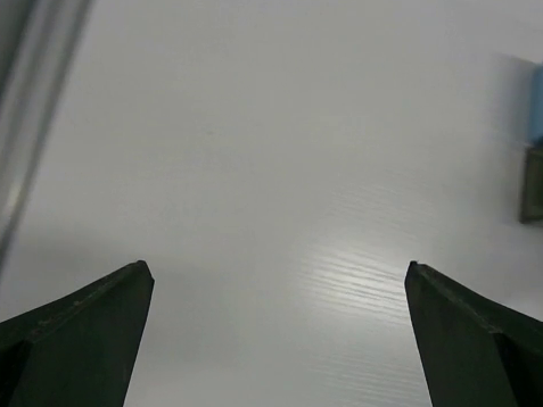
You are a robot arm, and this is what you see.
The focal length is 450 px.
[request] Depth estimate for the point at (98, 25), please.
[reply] 14.8 in.
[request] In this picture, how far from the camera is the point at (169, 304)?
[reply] 13.7 in.
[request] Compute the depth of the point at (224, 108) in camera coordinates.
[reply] 14.8 in.
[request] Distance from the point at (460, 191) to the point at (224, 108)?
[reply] 8.5 in.
